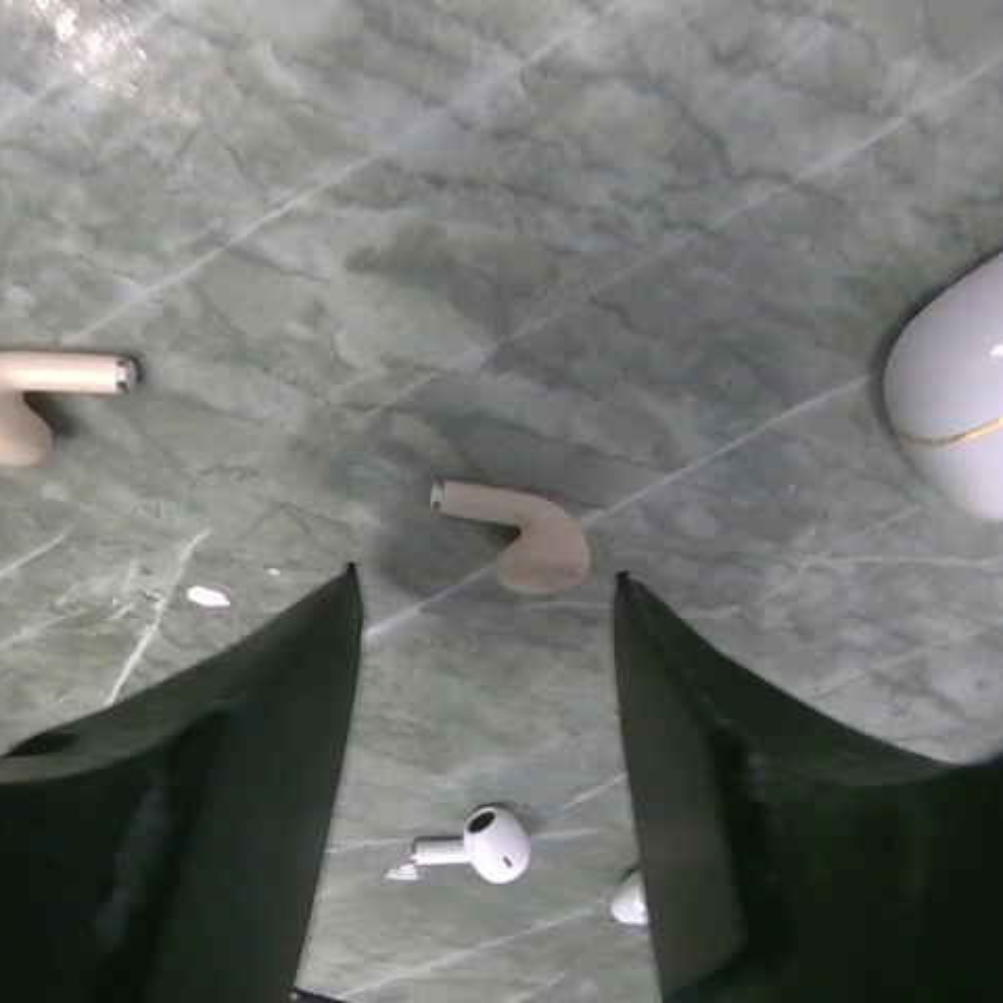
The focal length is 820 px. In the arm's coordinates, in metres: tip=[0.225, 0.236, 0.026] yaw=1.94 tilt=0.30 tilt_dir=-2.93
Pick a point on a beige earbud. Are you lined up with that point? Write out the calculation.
Beige earbud: pixel (523, 540)
Going straight down, the gripper lands at: (482, 550)
Offset right in the picture ≈ 0.008 m
Offset up in the picture ≈ 0.003 m
Picture right, in the arm's axes = (cos(yaw), sin(yaw)) = (cos(1.94), sin(1.94)) = (-0.361, 0.933)
Picture up, in the arm's axes = (-sin(yaw), cos(yaw)) = (-0.933, -0.361)
Move = offset right * picture right + offset up * picture up = 0.008 * (-0.361, 0.933) + 0.003 * (-0.933, -0.361) = (-0.006, 0.006) m
Goal = tip + move = (0.225, 0.236) + (-0.006, 0.006) = (0.219, 0.242) m
Length of the move = sqrt((-0.006)^2 + 0.006^2) = 0.008 m
Lined up (within 0.02 m)? 0.008 < 0.02, so yes
